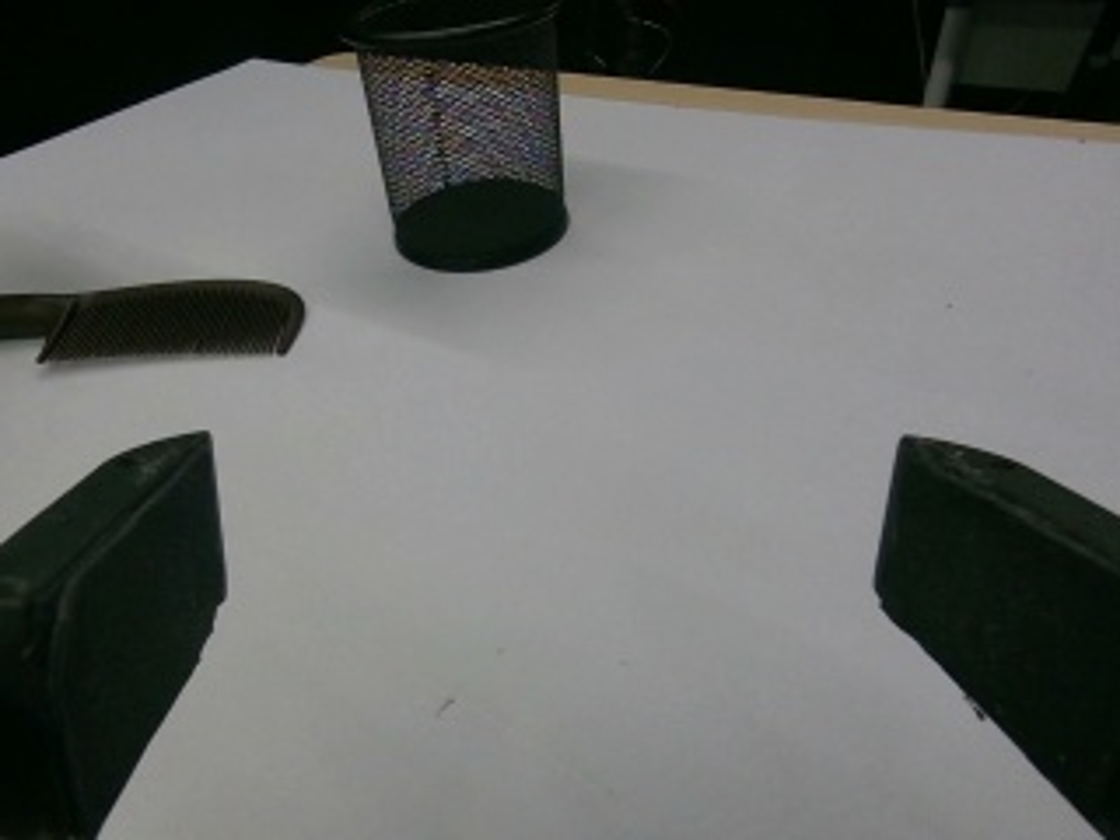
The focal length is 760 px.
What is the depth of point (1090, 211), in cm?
31.0
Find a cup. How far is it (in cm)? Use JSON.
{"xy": [460, 78], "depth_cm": 28.1}
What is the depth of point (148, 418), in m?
0.280
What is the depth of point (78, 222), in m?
0.430
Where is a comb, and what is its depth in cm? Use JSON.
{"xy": [190, 316], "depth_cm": 32.6}
